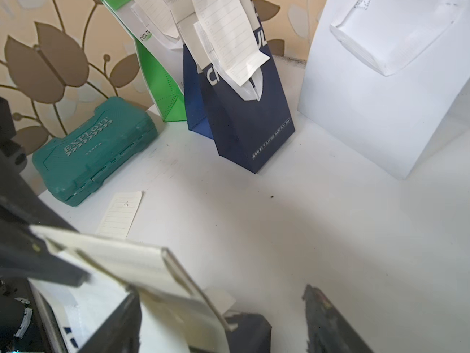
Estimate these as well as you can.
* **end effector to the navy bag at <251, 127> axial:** 322 millimeters
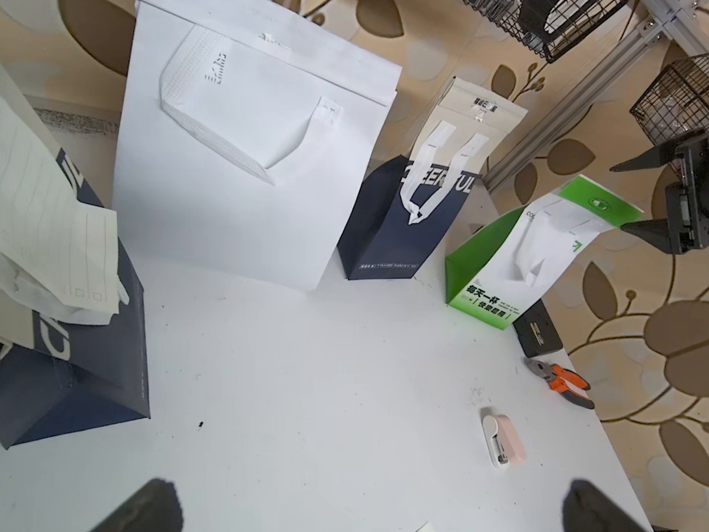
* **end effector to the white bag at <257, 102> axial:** 329 millimeters
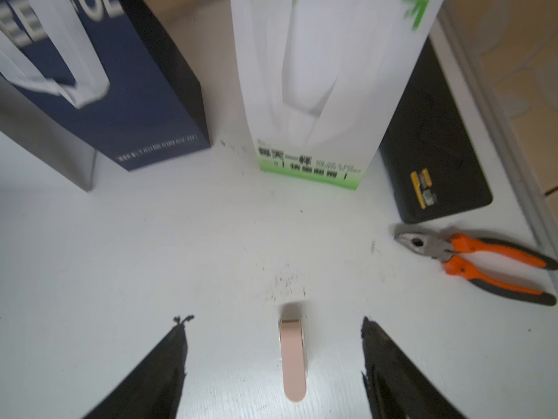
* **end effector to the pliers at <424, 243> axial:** 151 millimeters
